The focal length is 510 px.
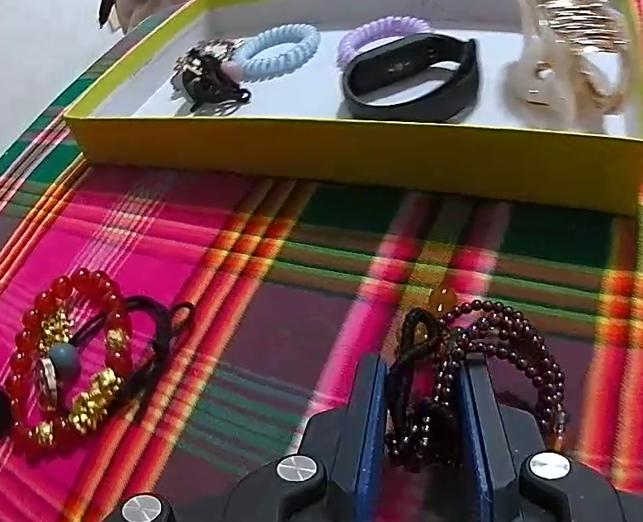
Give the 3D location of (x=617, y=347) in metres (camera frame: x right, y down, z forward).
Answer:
(0.083, 0.026, 0.125)

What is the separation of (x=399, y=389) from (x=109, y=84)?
0.828ft

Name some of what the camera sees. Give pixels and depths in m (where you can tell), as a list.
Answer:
- purple coil tie [375, 32]
- dark clip [206, 77]: 0.259 m
- black band [413, 77]
- dark maroon bead string [548, 373]
- yellow-green tray [338, 164]: 0.190 m
- blue coil tie [281, 53]

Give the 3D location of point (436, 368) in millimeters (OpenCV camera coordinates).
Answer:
(27, 26, 120)

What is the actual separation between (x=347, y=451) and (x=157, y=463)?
0.086 meters

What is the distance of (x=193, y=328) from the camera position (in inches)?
6.82

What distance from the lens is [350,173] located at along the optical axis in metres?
0.191

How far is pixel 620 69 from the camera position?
0.150m

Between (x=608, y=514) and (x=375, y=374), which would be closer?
(x=608, y=514)

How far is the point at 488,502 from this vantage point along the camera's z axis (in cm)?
7.0

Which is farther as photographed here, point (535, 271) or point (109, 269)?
point (109, 269)

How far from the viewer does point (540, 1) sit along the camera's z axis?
171 millimetres

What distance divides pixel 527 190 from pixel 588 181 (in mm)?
22

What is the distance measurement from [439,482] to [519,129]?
105mm

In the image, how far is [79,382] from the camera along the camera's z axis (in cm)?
17.1

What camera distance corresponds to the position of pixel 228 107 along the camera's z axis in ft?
0.849

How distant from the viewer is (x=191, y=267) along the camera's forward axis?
0.193 meters

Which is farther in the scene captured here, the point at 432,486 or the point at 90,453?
the point at 90,453
